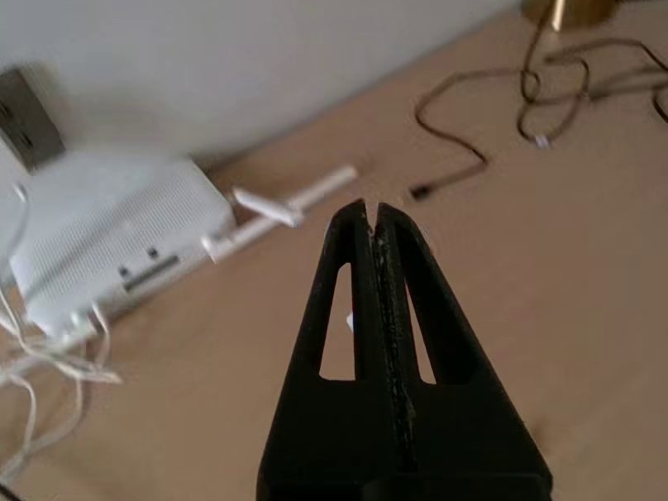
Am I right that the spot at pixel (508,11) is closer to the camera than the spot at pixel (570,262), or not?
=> no
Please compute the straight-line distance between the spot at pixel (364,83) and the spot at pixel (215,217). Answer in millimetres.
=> 272
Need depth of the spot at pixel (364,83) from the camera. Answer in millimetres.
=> 657
